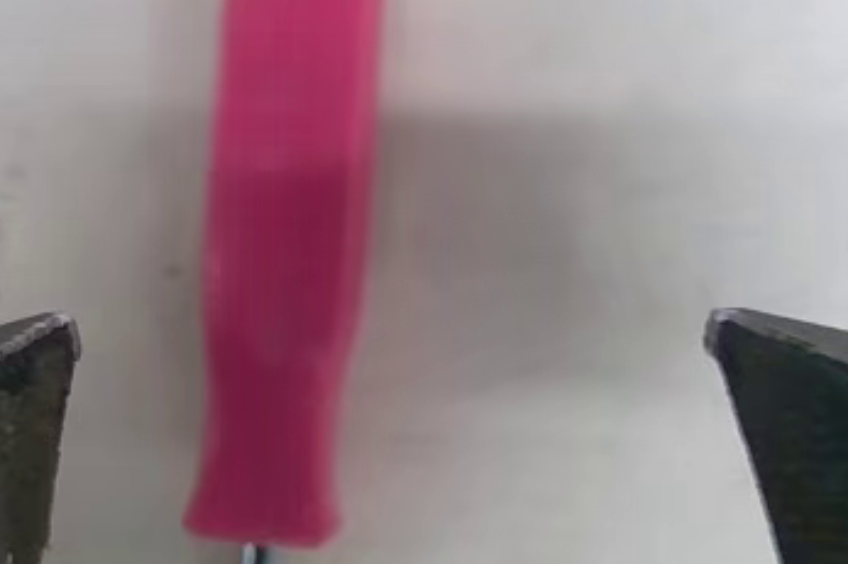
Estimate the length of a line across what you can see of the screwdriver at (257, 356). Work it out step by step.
Real size ≈ 1.9 cm
Opposite edges: (206, 353), (345, 363)
Size in the image = √((345 − 206)² + (363 − 353)²) = 139 px
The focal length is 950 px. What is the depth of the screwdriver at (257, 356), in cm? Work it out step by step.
Distance = focal length × real size ÷ size in the image = 950 × 1.9 ÷ 139 = 13.0 cm
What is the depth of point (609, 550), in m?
0.126
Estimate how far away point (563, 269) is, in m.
0.132
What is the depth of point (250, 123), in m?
0.130
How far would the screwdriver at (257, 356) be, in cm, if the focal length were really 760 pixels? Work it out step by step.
Distance = focal length × real size ÷ size in the image = 760 × 1.9 ÷ 139 = 10.4 cm
